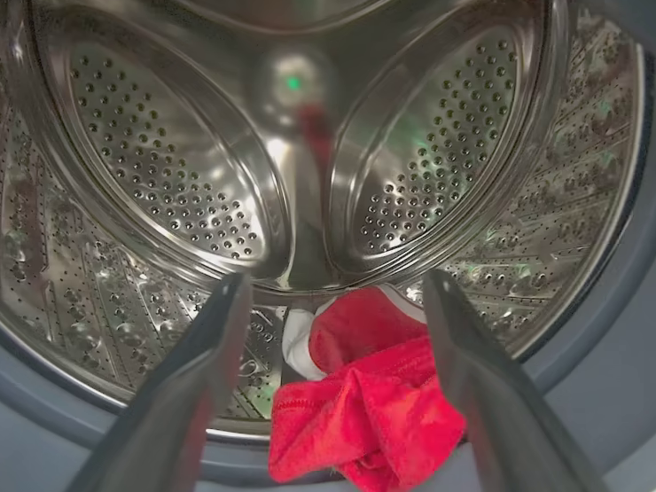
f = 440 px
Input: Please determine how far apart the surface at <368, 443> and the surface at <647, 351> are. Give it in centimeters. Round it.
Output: It's about 11 centimeters.
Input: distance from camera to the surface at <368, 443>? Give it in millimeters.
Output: About 186 millimeters from the camera.
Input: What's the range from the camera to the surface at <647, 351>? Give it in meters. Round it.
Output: I'd estimate 0.15 meters.
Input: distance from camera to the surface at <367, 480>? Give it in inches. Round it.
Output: The depth is 8 inches.
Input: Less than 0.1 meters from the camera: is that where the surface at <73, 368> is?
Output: no
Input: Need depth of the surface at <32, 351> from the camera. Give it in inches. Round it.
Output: Close to 9 inches.
